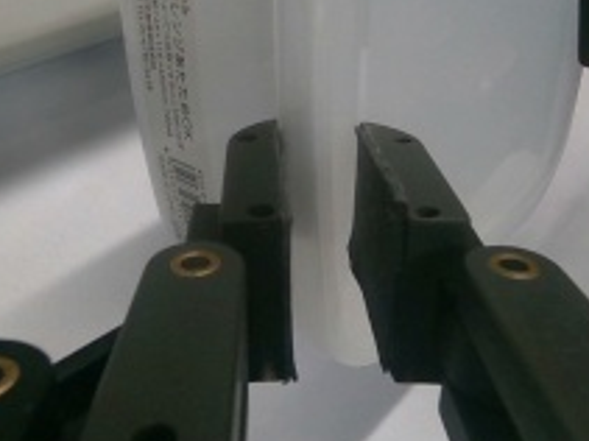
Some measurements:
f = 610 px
> Who is nearer to the camera, point [258, 157] or the container located at [442, 34]?
Point [258, 157].
> Which object, point [283, 57] or point [473, 428], has more distance to the camera?
Point [283, 57].
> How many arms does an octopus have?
An octopus has eight arms.
> What's the distance to point [353, 327] from the camera position?
12.4 centimeters.
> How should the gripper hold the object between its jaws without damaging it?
It should close slowly and squeeze gently, so the thin walls don't bend or crack.
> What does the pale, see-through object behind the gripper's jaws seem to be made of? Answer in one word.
Plastic
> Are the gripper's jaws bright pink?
No, they are black or dark grey.
> What's the range from the camera to point [15, 308]?
17.0 centimeters.
